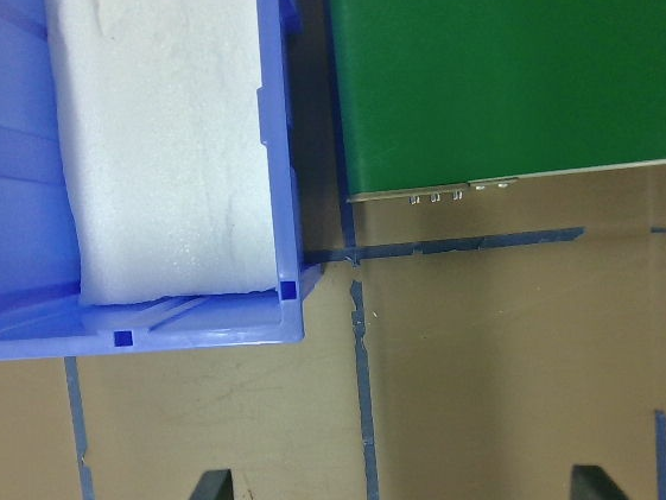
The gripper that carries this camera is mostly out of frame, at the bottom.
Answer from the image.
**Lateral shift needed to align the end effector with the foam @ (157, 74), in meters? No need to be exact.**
0.16 m to the left, roughly.

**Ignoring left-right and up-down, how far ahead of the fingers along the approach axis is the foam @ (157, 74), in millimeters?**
258 mm forward.

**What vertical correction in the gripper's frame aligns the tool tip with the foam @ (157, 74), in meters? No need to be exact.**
Go 0.18 m up.

